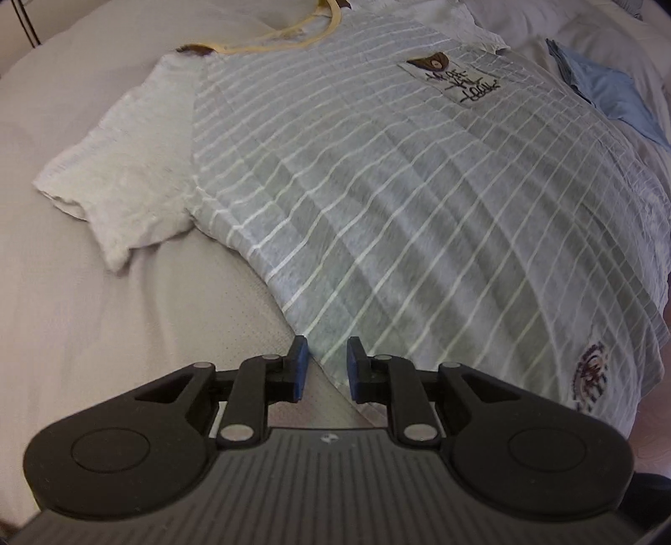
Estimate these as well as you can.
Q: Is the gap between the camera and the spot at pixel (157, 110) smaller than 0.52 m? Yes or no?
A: yes
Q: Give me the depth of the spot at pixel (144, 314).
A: 0.186 m
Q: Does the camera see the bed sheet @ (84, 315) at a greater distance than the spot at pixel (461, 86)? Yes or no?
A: no
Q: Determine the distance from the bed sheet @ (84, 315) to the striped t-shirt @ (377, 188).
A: 0.238 m
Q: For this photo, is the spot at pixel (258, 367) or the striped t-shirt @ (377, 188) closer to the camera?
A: the spot at pixel (258, 367)
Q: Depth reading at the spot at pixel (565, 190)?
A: 0.215 m
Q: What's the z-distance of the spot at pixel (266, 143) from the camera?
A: 0.243 m
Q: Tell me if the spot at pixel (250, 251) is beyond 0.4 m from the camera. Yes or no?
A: no
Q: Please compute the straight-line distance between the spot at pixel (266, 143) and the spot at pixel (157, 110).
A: 0.148 m
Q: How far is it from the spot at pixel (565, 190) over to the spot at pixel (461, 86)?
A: 0.171 m
